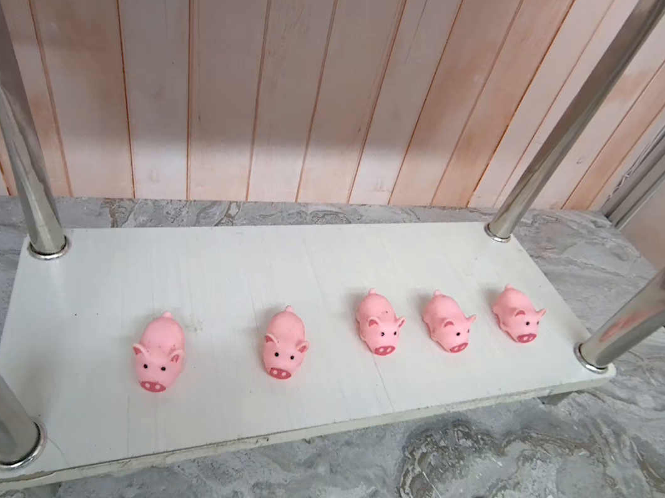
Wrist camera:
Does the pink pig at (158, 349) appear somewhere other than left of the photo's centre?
No

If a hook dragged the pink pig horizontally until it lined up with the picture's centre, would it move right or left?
Right

